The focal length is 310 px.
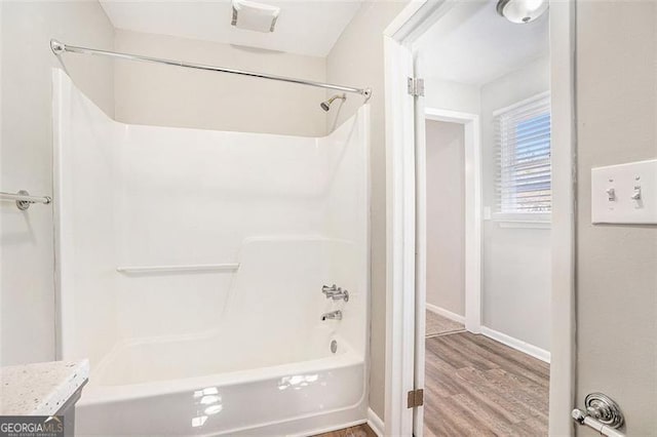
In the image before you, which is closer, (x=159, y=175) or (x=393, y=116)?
(x=393, y=116)

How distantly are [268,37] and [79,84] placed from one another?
1.27 m

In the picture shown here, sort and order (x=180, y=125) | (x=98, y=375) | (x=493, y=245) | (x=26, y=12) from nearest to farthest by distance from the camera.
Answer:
1. (x=26, y=12)
2. (x=98, y=375)
3. (x=180, y=125)
4. (x=493, y=245)

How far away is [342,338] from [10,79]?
199 cm

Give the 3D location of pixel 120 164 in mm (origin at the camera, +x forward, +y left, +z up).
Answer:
(2078, 1396, 362)

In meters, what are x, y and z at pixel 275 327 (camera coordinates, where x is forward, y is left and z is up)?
(2.29, 0.39, -0.81)

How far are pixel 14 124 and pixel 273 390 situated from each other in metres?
1.55

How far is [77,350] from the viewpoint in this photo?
152 centimetres

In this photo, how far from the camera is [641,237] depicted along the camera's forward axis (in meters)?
0.62

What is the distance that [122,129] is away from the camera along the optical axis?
2.08m

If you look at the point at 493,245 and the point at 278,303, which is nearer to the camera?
the point at 278,303

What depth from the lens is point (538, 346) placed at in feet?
8.40

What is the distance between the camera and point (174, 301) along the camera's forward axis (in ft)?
7.08

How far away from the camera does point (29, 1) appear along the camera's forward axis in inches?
47.9

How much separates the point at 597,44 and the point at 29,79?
1.87m

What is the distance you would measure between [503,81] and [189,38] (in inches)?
108

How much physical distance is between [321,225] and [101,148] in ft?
4.94

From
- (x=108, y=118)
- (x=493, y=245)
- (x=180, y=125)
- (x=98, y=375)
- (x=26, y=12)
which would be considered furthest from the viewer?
(x=493, y=245)

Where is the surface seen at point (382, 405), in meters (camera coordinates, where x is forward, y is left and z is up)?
(1.62, -0.28, -0.98)

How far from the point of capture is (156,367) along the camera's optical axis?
1996mm

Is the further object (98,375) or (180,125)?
(180,125)

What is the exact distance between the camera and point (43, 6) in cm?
131

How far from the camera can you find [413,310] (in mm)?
1556
